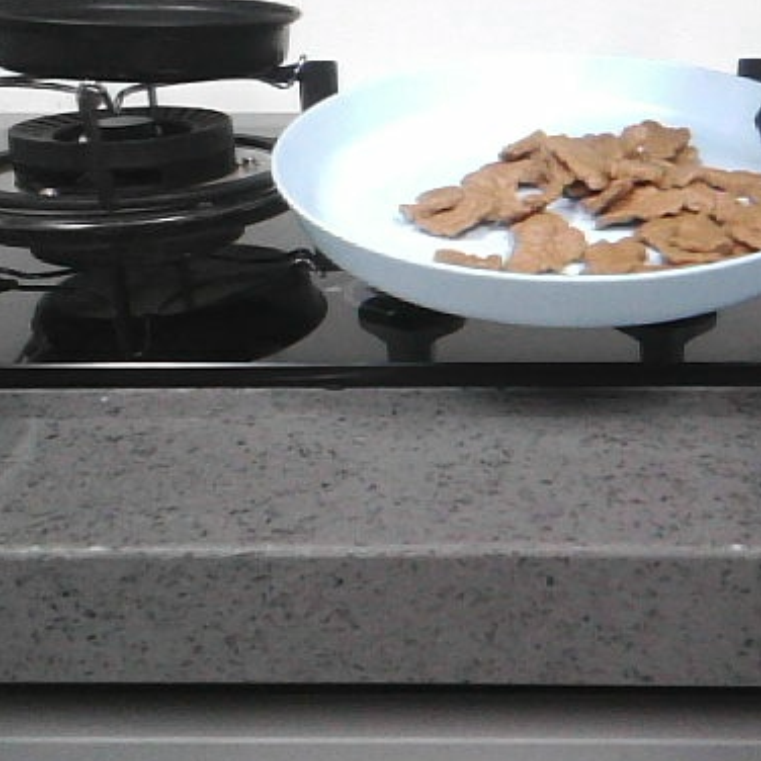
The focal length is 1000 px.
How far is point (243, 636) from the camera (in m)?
0.243
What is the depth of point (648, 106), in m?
0.384
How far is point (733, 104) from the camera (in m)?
0.368
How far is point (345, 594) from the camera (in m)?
0.237
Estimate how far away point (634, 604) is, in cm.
23.7
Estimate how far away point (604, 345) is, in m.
0.859
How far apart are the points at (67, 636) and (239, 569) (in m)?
0.049
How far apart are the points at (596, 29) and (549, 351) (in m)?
0.266
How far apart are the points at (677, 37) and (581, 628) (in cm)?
62.4
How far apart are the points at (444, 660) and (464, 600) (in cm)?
1.8
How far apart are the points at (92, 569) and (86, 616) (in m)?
0.014
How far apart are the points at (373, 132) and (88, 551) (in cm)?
18.9
